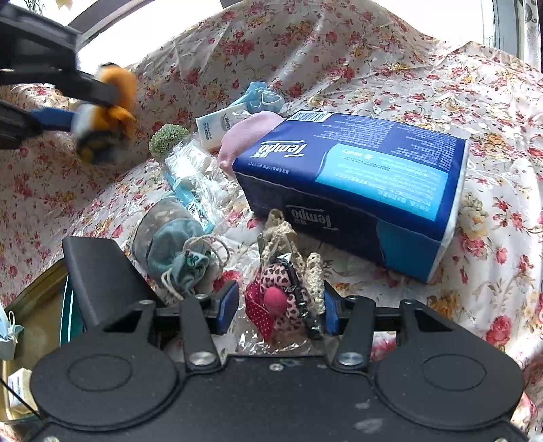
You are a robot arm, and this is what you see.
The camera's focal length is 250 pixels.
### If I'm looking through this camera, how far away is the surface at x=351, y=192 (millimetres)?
That's 136 millimetres.

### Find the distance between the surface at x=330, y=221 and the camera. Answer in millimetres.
161 millimetres.

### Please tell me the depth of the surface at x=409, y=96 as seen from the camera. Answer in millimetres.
306 millimetres or so.

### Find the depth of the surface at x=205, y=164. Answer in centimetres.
Its depth is about 27.2 centimetres.

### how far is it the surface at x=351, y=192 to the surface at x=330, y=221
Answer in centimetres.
That's roughly 3.1 centimetres.

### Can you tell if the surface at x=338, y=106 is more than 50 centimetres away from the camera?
no

